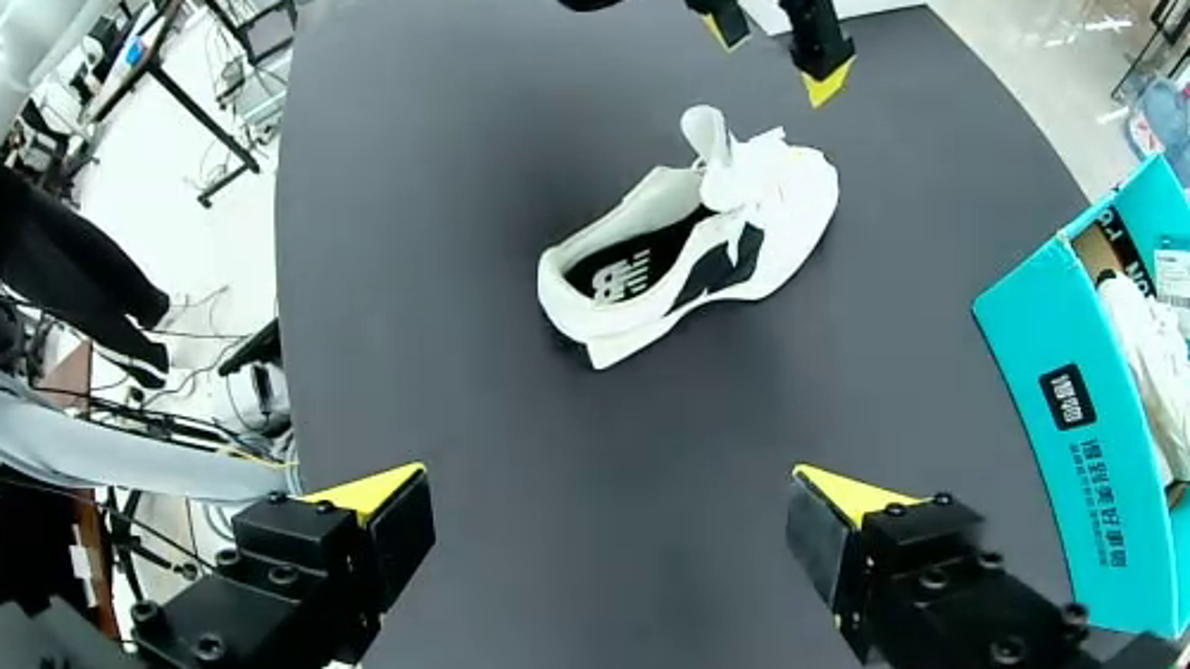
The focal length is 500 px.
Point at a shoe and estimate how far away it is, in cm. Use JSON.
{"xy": [722, 229], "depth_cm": 36.3}
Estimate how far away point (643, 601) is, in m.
0.352
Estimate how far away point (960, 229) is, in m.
0.432
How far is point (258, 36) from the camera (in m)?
1.362
